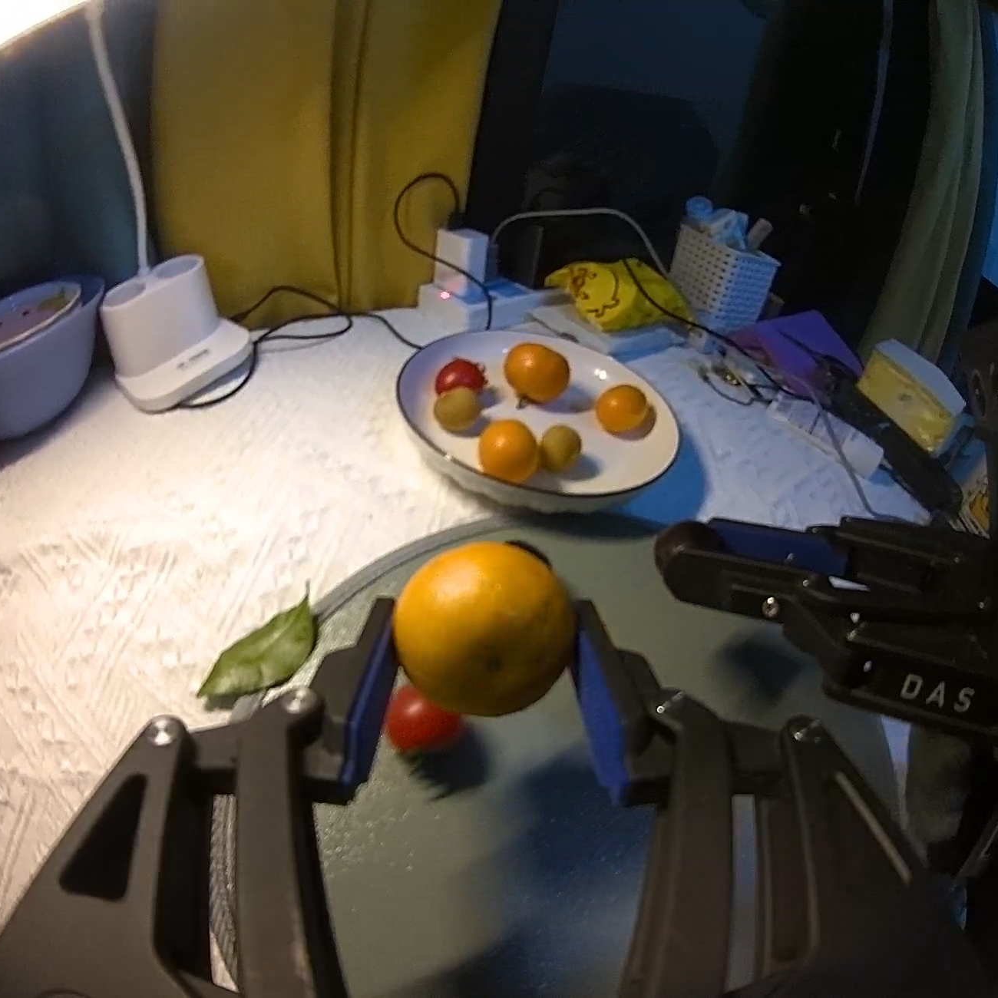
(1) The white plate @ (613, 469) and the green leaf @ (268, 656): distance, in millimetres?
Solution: 213 millimeters
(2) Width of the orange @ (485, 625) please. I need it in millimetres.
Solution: 41 millimeters
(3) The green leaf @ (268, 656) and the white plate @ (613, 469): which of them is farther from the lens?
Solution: the white plate
